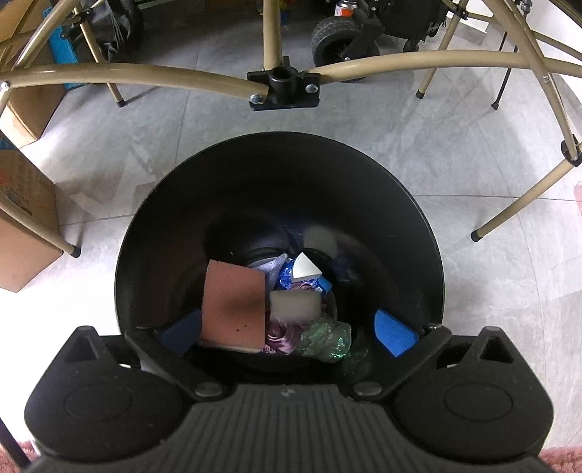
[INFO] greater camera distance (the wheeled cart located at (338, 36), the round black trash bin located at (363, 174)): wheeled cart
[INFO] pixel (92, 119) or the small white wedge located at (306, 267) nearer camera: small white wedge located at (306, 267)
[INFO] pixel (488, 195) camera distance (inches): 20.7
